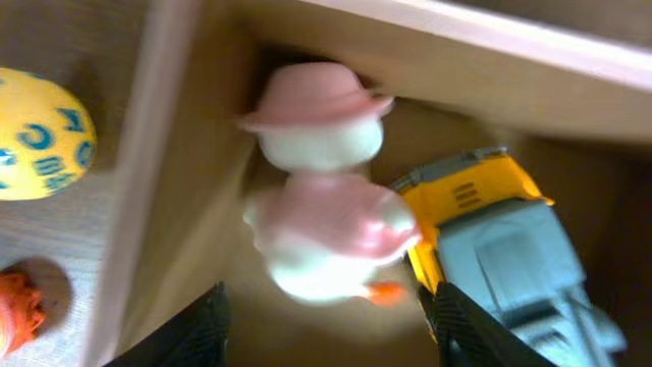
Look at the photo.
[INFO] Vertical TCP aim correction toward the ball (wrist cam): up
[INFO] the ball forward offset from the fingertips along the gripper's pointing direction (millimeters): 81
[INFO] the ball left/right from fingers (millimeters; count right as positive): -134
